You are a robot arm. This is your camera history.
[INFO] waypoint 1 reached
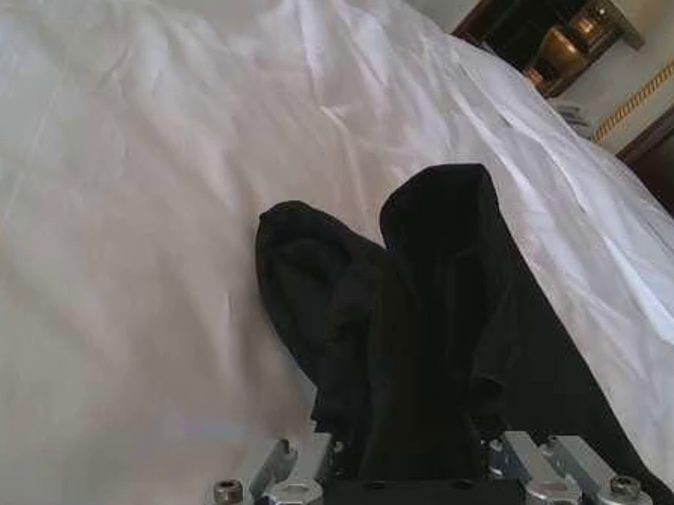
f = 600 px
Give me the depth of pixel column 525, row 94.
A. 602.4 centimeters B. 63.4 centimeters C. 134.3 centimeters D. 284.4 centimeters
C
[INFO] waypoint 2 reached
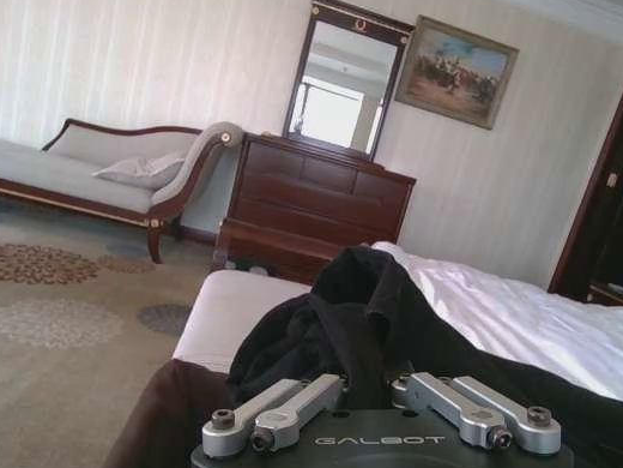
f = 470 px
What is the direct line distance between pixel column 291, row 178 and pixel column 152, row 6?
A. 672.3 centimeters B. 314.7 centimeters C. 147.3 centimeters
C
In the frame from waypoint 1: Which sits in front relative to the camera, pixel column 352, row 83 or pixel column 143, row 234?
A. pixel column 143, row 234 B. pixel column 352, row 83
A
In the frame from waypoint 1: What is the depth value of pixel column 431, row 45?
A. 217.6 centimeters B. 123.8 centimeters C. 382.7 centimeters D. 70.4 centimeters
B
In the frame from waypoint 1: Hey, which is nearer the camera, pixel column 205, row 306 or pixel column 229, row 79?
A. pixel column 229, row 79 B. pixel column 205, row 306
B
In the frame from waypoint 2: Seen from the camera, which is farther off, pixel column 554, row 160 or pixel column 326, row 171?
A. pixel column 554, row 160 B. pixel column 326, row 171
A
